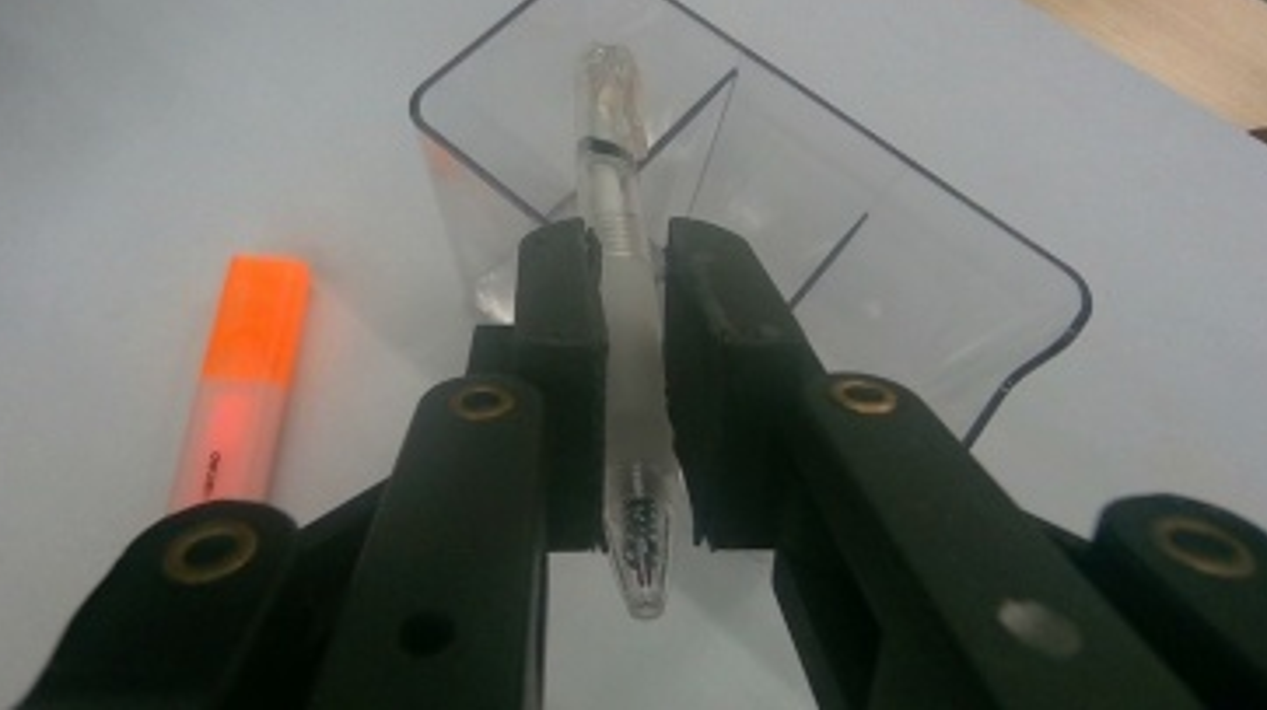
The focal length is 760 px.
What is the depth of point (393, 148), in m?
0.268
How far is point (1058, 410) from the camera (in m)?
0.239
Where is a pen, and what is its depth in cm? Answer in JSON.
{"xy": [628, 463], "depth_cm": 8.8}
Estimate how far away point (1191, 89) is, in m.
0.315
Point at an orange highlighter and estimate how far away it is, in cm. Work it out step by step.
Location: (225, 466)
Opposite edges: (202, 378), (285, 395)
Span in the image = sqrt((285 - 202)^2 + (395 - 378)^2) = 85 px
Physical span ≈ 2.4 cm
Depth = focal length * physical span / span in the image = 760 * 2.4 / 85 = 21.5 cm
